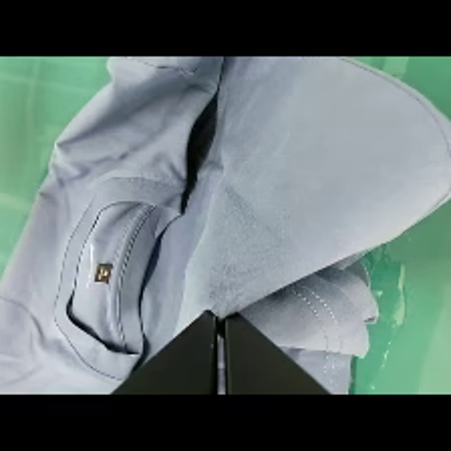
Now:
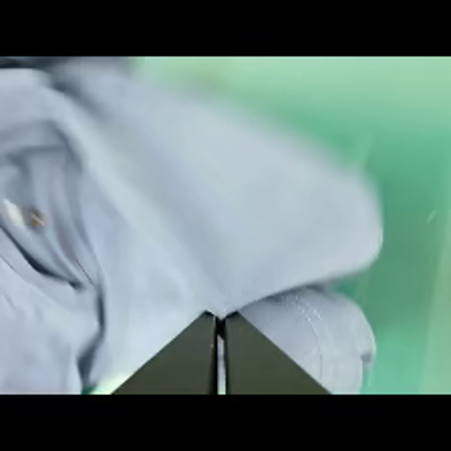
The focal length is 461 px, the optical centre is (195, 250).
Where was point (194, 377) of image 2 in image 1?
on the gripper
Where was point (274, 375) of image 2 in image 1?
on the gripper
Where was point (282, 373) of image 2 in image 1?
on the gripper
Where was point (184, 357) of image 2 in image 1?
on the gripper
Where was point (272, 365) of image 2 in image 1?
on the gripper
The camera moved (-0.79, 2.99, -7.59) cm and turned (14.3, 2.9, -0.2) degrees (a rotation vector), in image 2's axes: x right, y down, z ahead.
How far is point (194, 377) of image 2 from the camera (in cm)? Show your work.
Match in image 1: it moves with the camera, so can't triangulate
Depth by eye ≈ 11.3 cm
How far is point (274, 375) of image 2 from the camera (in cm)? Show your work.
Match in image 1: it moves with the camera, so can't triangulate
Depth by eye ≈ 11.4 cm
